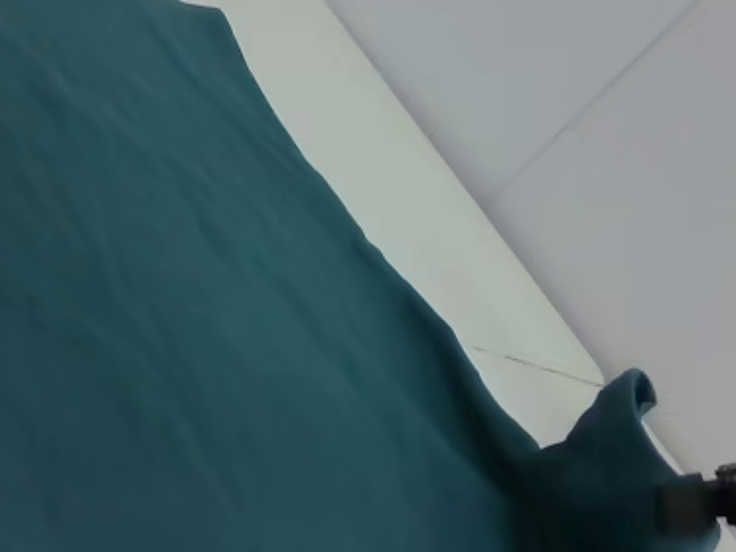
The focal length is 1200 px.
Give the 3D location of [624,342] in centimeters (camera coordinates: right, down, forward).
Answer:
(19.7, 5.1, 94.1)

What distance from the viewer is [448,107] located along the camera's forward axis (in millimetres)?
1060

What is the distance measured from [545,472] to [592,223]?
421 millimetres

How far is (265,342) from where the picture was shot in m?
0.52

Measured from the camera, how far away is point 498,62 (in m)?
1.04

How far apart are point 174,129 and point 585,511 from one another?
279 millimetres

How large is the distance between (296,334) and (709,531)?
0.20 m

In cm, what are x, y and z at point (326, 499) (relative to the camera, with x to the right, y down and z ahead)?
(-1.6, 8.6, 46.6)

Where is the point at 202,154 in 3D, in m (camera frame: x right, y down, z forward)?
(-0.087, -0.064, 0.626)

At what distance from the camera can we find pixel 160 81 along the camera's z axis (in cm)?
65.6

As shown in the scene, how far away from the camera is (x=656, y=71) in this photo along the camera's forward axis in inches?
37.71

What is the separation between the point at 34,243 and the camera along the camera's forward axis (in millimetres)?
441

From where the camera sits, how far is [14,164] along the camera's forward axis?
473mm

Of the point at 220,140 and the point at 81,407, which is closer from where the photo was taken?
the point at 81,407

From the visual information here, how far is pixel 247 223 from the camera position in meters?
0.61

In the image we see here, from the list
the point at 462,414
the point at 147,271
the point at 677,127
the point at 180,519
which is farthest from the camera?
the point at 677,127

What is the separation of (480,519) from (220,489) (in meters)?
0.18

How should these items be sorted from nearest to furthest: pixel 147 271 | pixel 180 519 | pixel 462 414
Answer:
pixel 180 519 → pixel 147 271 → pixel 462 414

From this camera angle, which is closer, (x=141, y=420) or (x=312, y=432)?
(x=141, y=420)

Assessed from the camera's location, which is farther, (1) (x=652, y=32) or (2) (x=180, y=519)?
(1) (x=652, y=32)

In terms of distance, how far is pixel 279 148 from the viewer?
2.353ft

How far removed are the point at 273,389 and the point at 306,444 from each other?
2.9 centimetres

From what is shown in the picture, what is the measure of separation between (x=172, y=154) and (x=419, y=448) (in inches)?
7.47
